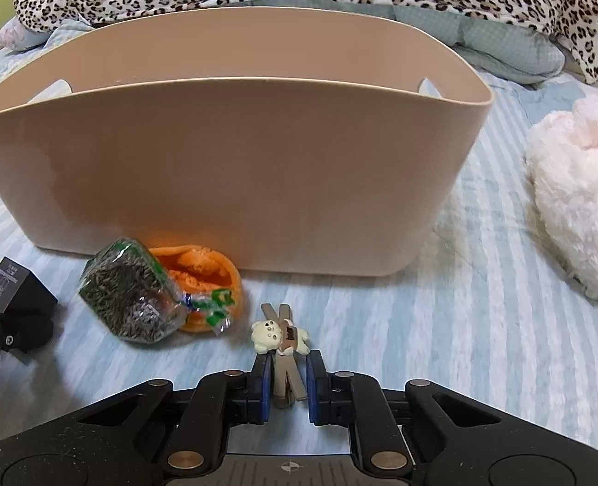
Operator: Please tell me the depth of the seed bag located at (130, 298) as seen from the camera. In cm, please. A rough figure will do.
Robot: around 14 cm
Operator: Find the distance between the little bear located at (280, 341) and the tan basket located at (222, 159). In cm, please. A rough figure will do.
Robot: around 7 cm
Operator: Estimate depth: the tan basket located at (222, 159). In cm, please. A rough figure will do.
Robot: around 13 cm
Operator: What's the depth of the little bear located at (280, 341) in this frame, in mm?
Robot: around 131 mm
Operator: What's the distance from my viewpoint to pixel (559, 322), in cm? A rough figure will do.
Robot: around 18 cm
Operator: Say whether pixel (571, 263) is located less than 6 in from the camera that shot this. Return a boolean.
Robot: false
